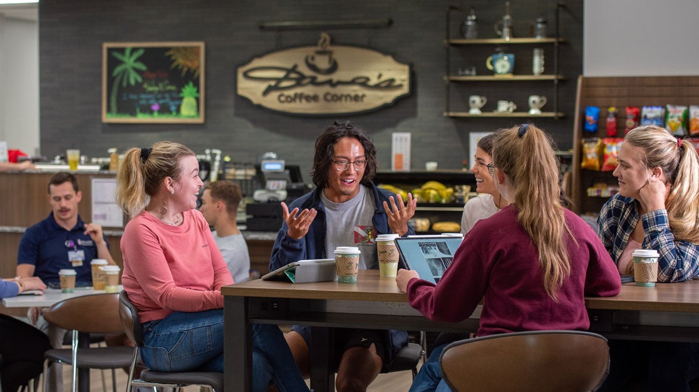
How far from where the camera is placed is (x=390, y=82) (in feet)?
25.3

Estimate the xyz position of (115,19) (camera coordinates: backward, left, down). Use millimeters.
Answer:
(-8422, 2600, -1960)

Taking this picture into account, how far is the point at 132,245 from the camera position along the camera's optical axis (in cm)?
265

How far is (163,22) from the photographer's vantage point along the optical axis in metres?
8.28

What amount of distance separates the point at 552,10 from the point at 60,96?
214 inches

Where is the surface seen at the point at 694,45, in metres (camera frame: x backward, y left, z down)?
(-5.70, -2.59, -1.13)

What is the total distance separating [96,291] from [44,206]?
9.01 ft

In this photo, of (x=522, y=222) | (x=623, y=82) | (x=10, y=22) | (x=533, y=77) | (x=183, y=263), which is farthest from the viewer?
(x=10, y=22)

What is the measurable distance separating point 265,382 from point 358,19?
18.8ft

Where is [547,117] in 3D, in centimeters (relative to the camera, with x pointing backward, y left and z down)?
(-735, -192, -76)

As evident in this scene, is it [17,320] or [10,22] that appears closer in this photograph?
[17,320]

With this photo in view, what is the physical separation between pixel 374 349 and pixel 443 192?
373cm

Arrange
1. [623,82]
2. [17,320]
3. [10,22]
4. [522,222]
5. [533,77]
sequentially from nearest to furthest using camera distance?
1. [522,222]
2. [17,320]
3. [623,82]
4. [533,77]
5. [10,22]

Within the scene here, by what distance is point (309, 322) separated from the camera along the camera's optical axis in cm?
243

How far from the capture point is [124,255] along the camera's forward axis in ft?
9.02

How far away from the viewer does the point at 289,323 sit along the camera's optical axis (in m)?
2.50

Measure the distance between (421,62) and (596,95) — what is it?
2.24 meters

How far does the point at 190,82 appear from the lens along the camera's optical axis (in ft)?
26.9

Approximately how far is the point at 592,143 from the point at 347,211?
320cm

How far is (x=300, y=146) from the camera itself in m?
7.96

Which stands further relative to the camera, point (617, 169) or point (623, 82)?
point (623, 82)

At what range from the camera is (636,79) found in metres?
5.77
